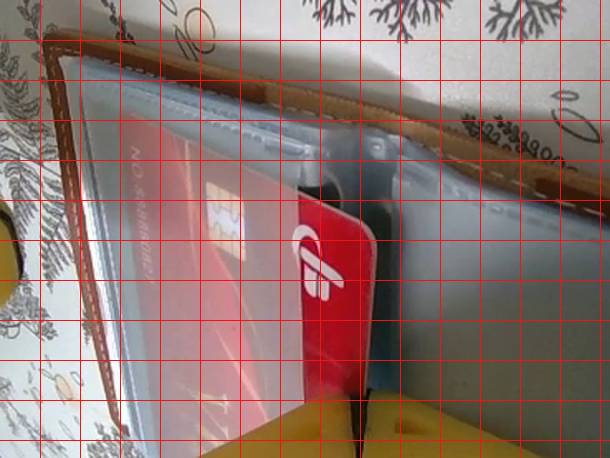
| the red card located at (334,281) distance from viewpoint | 8 centimeters. |
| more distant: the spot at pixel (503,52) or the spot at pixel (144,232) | The spot at pixel (144,232). |
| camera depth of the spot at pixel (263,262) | 9 centimeters. |
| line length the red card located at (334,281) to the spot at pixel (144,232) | 5 centimeters. |
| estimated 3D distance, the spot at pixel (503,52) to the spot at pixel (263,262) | 4 centimeters. |
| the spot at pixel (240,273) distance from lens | 10 centimeters. |
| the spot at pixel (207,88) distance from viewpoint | 10 centimeters. |
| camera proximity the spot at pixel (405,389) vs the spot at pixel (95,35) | The spot at pixel (405,389). |
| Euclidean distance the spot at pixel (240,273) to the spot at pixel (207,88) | 3 centimeters. |
